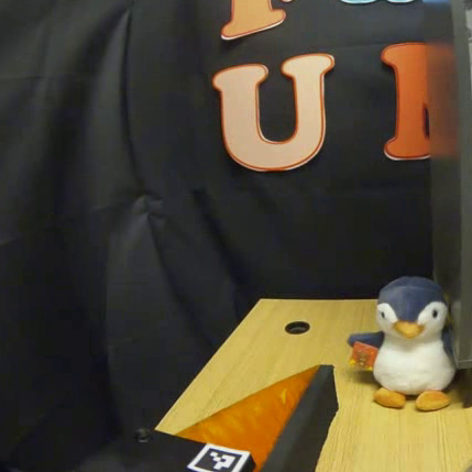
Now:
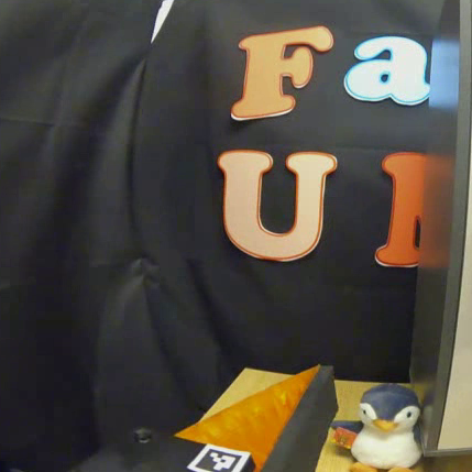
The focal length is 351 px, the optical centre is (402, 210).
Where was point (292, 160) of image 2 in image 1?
[287, 65]
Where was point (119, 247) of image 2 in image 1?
[119, 185]
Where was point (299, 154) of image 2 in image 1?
[294, 59]
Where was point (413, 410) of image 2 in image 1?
[439, 308]
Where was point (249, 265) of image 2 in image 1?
[254, 182]
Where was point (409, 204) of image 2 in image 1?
[414, 92]
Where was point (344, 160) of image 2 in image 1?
[342, 57]
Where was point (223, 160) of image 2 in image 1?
[218, 79]
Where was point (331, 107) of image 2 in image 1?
[323, 13]
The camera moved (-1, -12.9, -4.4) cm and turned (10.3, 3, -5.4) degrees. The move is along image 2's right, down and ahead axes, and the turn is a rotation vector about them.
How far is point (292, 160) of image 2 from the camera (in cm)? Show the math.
In image 1: (287, 65)
Lens distortion: too large to triangulate
Depth by eye ≈ 84.8 cm
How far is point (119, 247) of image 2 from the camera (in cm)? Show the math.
In image 1: (119, 185)
Lens distortion: too large to triangulate
Depth by eye ≈ 68.6 cm
